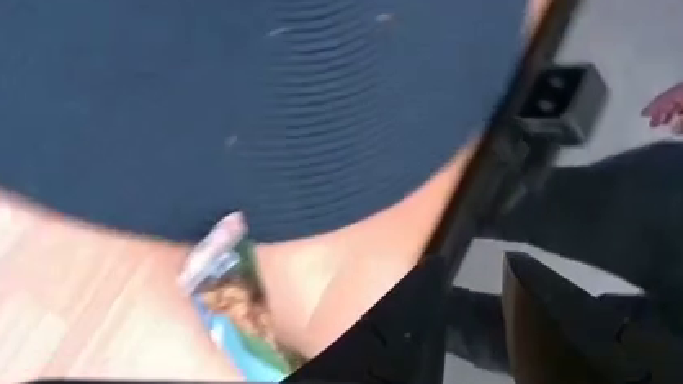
Question: What's the extra depth of the spot at (x=154, y=316) beyond the spot at (x=432, y=273)?
Answer: The gap is 15 cm.

Question: From the camera, how far is the spot at (x=82, y=0)?
Answer: The depth is 22 cm.

Question: Measure how far the spot at (x=499, y=195) and the spot at (x=82, y=0) are from each other.
Answer: Roughly 24 cm in a straight line.

